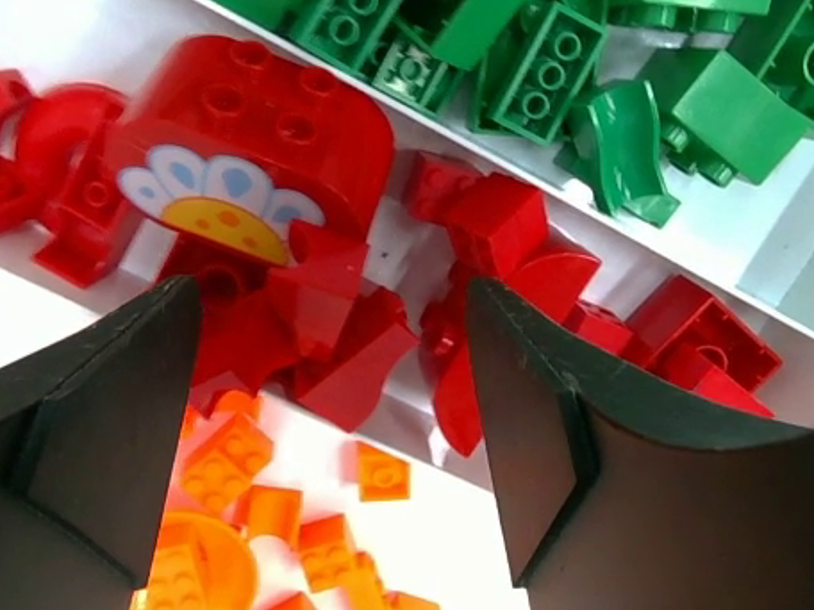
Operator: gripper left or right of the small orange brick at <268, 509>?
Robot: right
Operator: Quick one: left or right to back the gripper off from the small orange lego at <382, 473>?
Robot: left
